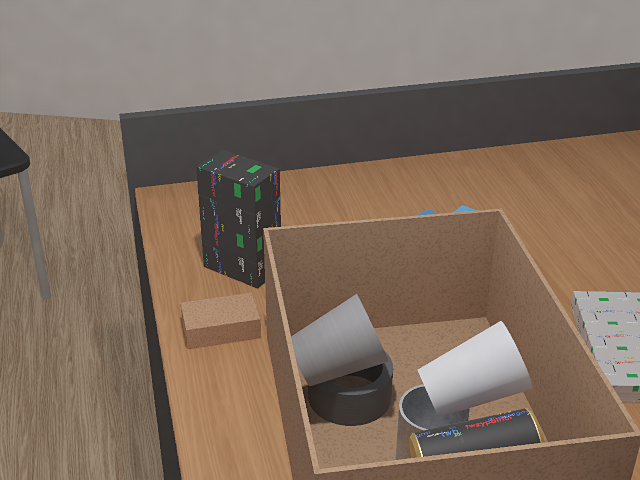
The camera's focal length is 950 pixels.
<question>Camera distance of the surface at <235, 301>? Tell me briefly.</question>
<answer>I'd say 124.9 cm.</answer>
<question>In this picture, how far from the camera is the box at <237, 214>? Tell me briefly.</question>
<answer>127.9 cm from the camera.</answer>
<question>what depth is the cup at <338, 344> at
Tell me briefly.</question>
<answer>104.1 cm or so.</answer>
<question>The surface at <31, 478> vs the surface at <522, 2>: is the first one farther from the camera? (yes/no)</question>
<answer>no</answer>
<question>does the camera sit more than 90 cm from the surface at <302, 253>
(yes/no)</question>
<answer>yes</answer>
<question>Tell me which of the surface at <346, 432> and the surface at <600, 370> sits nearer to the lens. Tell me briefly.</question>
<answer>That's the surface at <600, 370>.</answer>
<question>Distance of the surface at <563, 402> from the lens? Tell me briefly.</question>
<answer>It's roughly 102.2 cm from the lens.</answer>
